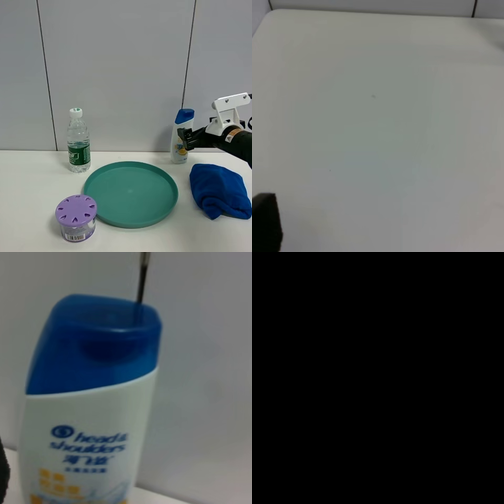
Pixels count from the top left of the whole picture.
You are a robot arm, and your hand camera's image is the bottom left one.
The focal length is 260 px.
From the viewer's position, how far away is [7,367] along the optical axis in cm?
23.2

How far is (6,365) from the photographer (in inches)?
9.11

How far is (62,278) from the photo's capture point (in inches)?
7.52

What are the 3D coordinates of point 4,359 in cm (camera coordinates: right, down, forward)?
(-10.5, -1.6, 22.9)

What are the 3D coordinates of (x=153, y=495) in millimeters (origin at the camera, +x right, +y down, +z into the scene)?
(26, 113, 258)

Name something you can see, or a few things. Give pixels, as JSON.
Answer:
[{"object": "blue cap", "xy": [95, 341]}]

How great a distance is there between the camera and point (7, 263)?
191 millimetres

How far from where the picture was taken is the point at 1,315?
21.0cm

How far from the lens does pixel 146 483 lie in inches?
10.49

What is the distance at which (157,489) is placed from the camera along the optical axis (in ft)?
0.88

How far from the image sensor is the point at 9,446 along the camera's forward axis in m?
0.27
